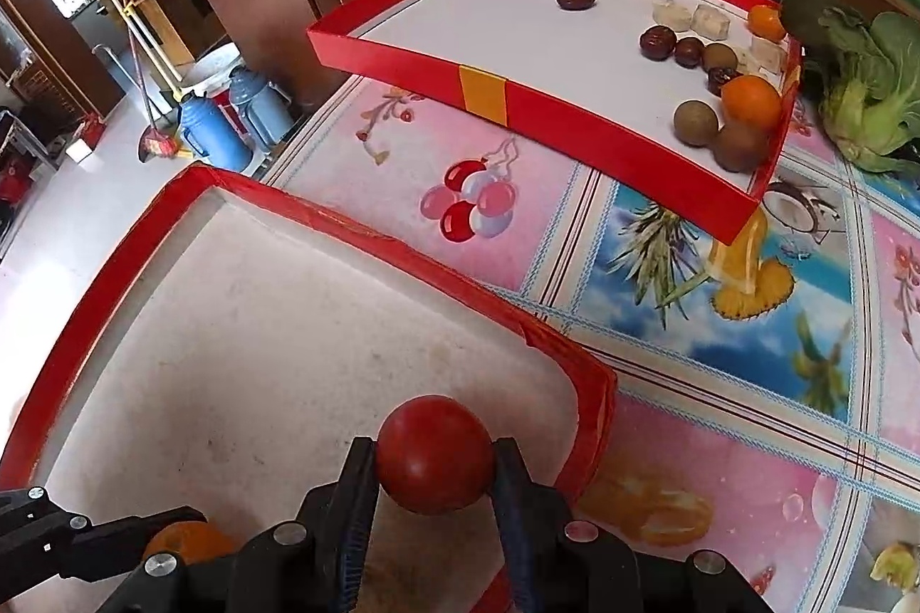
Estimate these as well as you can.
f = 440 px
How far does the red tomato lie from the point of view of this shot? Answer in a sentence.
The z-distance from the camera to the red tomato is 0.105 m.
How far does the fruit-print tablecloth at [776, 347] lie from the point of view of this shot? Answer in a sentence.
The z-distance from the camera to the fruit-print tablecloth is 0.129 m.
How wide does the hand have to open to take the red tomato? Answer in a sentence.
In reality, the red tomato is 0.030 m wide.
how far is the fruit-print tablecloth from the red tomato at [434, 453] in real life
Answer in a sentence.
distance from the red tomato to the fruit-print tablecloth is roughly 0.135 m
